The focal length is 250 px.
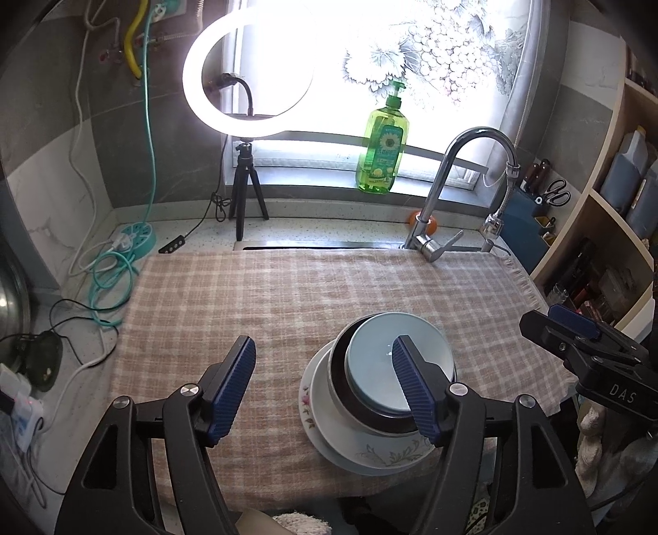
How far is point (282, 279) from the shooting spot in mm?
439

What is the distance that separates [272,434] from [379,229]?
54.0 centimetres

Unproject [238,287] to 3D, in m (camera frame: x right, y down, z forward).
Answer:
(-0.146, 0.023, 0.413)

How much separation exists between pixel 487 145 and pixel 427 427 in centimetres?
85.5

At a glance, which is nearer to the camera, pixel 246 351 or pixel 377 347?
pixel 246 351

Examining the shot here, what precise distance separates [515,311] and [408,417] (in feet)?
1.46

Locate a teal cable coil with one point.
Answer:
[111, 272]

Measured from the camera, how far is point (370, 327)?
252 millimetres

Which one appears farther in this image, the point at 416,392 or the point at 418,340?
the point at 418,340

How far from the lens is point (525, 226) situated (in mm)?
574

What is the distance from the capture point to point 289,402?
0.30 metres

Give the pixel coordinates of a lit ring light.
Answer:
(247, 74)

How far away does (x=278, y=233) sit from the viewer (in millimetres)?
579

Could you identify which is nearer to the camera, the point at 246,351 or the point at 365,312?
the point at 246,351

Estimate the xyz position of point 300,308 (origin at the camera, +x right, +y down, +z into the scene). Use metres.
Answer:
(-0.038, 0.057, 0.400)

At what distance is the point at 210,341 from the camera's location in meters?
0.34

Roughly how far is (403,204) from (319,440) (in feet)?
1.97

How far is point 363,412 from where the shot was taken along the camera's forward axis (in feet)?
0.67

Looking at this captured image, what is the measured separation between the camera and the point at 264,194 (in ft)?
1.92
